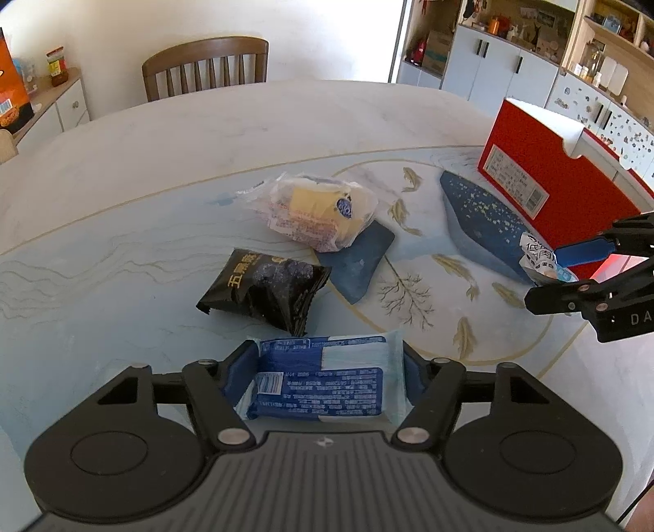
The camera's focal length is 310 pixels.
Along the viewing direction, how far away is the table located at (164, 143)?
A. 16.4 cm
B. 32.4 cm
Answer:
B. 32.4 cm
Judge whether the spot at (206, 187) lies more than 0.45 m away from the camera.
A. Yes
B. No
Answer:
B. No
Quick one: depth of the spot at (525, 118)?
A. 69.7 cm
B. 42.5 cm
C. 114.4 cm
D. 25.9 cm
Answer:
D. 25.9 cm
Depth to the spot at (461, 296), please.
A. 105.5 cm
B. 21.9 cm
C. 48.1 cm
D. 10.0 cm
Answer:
B. 21.9 cm
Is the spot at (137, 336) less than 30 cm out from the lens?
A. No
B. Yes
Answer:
B. Yes
